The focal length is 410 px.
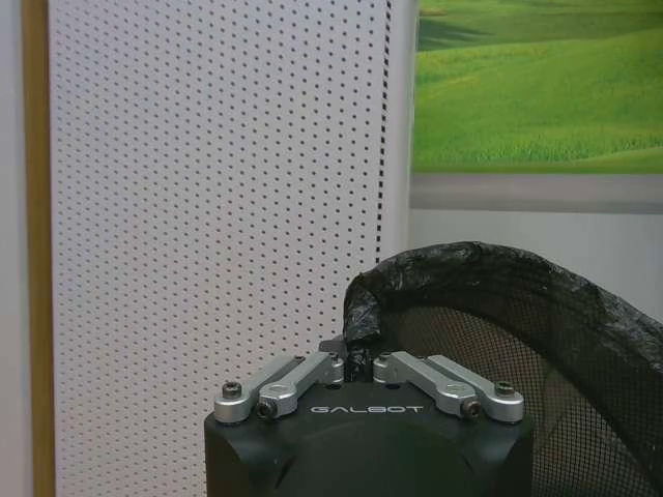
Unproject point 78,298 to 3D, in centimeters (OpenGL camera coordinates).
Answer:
(-38.9, -6.9, -62.1)

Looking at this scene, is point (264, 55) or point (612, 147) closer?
point (264, 55)

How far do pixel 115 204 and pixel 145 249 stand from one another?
0.265 feet

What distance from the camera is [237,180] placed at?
21.60 inches

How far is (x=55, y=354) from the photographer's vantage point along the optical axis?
2.096 feet

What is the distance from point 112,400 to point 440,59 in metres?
0.94

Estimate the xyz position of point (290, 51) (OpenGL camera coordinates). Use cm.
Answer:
(-5.3, 26.0, -52.1)

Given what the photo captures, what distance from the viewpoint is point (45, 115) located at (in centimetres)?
62.1

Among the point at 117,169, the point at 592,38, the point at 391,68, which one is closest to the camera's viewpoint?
the point at 391,68

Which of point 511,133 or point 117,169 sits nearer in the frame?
point 117,169

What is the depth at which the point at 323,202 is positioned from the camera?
525 mm

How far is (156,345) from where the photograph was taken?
59.5cm

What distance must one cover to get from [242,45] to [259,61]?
0.03 m

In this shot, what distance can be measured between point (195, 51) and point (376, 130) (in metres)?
0.27

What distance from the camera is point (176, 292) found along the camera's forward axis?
1.906 feet

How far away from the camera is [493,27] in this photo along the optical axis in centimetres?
89.5

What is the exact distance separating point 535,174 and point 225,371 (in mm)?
761

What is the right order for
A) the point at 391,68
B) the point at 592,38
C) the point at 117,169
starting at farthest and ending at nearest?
the point at 592,38 → the point at 117,169 → the point at 391,68

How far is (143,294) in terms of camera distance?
1.948ft

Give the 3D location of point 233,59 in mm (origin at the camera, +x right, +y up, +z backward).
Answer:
(-131, 258, -540)

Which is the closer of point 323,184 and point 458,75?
point 323,184

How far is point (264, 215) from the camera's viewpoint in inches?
21.40

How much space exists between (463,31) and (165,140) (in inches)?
28.14
